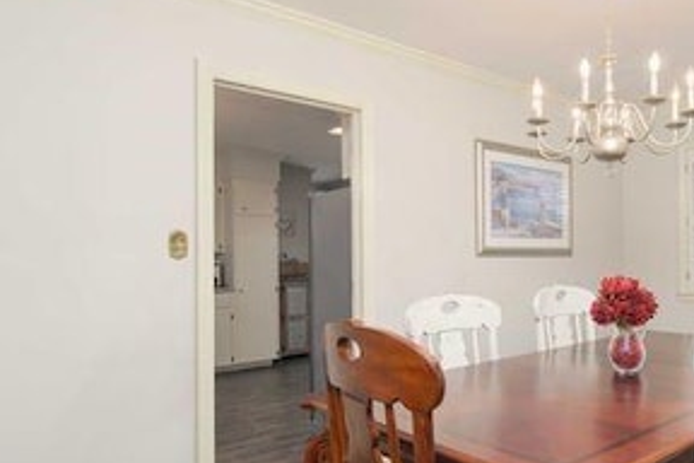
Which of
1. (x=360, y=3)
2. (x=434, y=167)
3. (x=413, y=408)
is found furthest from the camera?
(x=434, y=167)

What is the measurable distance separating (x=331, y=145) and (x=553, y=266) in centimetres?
281

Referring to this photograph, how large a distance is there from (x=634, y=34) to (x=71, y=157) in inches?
105

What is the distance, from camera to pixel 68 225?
2.44 m

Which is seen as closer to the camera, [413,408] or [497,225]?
[413,408]

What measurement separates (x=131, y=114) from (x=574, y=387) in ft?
6.64

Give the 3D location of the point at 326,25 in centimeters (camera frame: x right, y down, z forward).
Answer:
(-5, -103, 299)

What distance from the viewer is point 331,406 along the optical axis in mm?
1403

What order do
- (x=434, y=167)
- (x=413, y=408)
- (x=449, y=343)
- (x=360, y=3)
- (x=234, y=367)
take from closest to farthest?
(x=413, y=408) → (x=449, y=343) → (x=360, y=3) → (x=434, y=167) → (x=234, y=367)

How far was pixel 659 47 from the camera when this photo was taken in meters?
2.89

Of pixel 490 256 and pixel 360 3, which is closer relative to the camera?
pixel 360 3

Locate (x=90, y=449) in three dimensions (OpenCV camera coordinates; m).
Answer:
(-0.92, 0.84, 2.43)

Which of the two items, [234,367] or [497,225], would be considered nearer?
[497,225]

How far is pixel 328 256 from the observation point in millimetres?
4285

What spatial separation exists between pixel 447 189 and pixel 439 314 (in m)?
1.29

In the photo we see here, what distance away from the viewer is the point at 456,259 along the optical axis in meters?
3.41

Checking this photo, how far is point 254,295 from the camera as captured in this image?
6.37m

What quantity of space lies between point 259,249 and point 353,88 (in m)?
3.64

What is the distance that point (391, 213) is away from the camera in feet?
10.4

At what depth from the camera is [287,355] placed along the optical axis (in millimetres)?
6783

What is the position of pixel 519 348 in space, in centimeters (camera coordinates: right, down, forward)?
(120, 80, 365)

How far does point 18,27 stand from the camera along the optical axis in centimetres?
240

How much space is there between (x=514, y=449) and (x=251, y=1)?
233 cm
